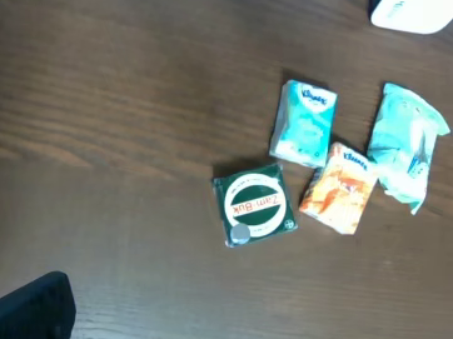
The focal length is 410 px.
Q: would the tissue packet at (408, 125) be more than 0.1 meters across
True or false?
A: False.
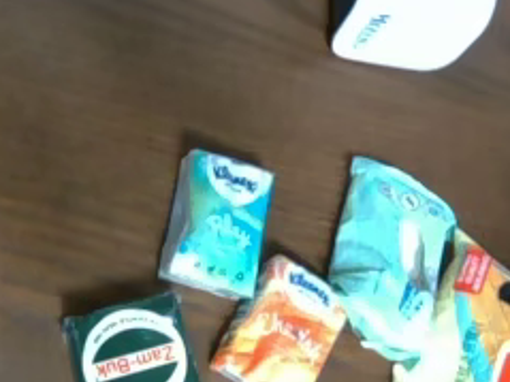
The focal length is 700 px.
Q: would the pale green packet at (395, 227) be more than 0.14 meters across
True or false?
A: False.
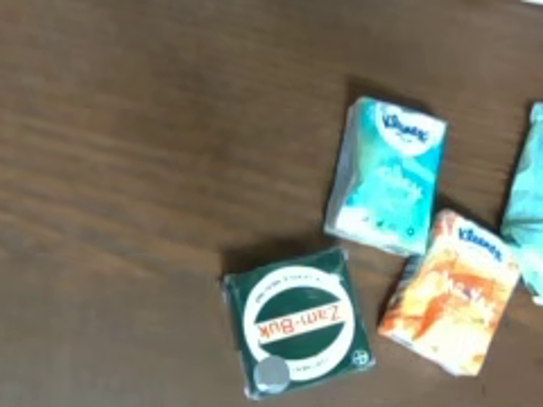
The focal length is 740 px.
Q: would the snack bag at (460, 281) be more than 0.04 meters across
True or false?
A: True.
